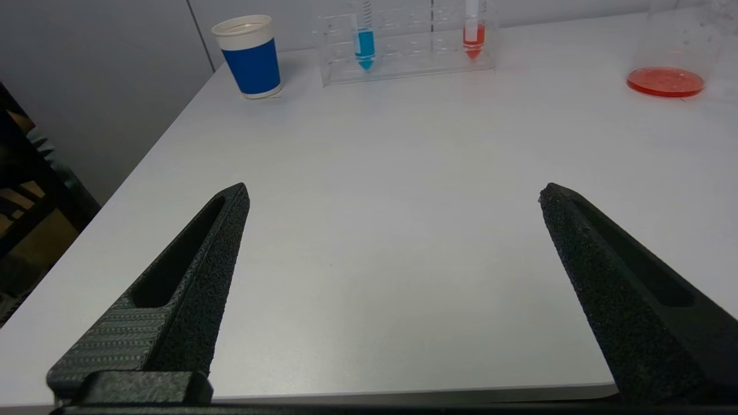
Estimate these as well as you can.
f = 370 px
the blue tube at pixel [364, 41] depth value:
49 cm
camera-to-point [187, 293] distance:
8 cm
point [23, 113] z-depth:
77 cm
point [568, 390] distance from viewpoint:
19 cm
